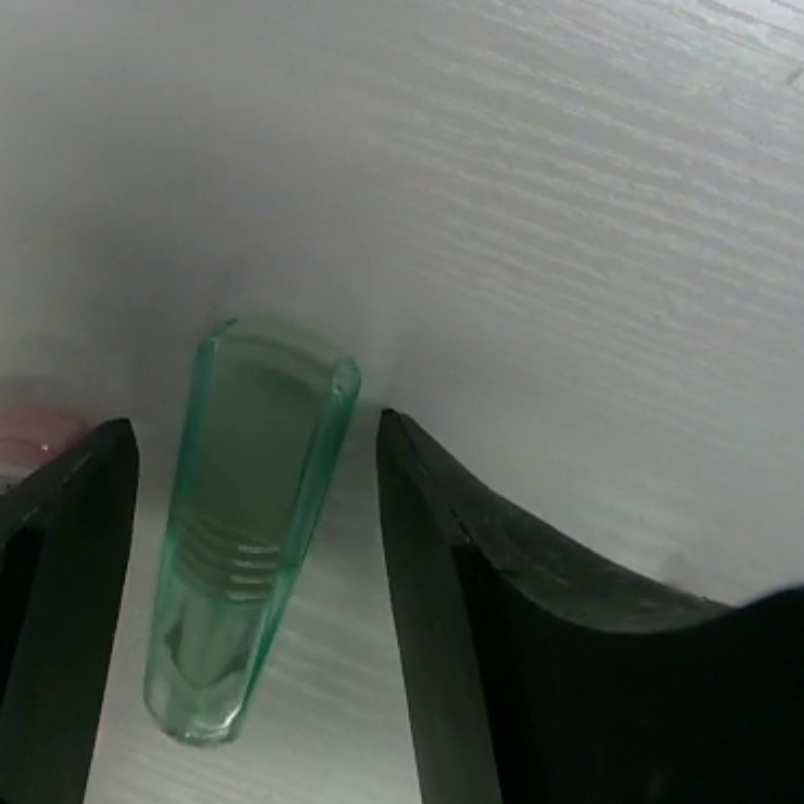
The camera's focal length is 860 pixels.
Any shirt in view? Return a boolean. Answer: false
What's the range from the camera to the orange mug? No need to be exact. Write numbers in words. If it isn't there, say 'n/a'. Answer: n/a
